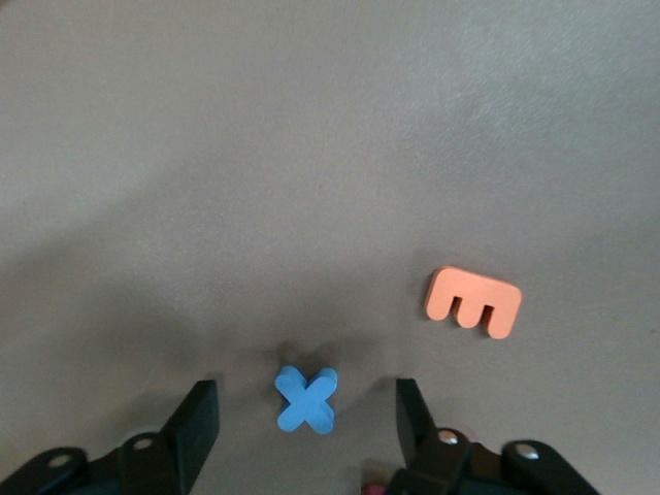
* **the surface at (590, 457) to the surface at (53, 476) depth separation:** 61 mm
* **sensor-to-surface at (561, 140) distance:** 144 mm
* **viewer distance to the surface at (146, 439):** 110 mm
